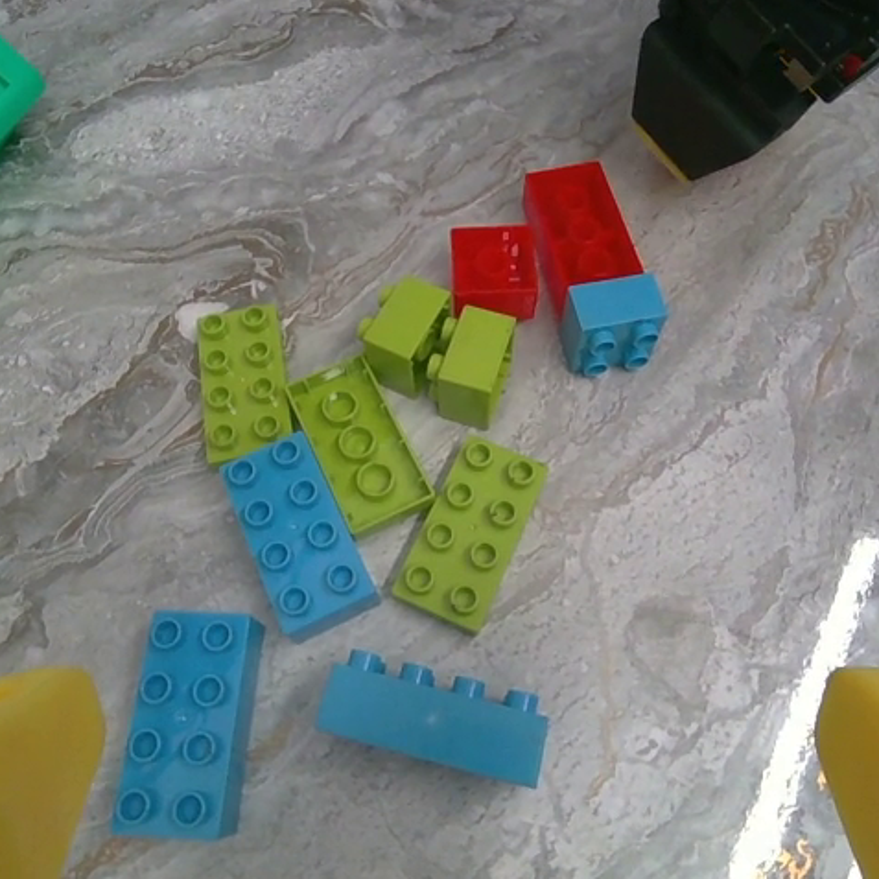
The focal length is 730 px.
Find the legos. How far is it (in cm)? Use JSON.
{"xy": [299, 533], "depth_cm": 23.7}
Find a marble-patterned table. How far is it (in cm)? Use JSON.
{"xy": [806, 363], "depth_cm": 28.1}
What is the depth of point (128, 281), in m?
0.305
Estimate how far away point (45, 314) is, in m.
0.299
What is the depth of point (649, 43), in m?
0.259
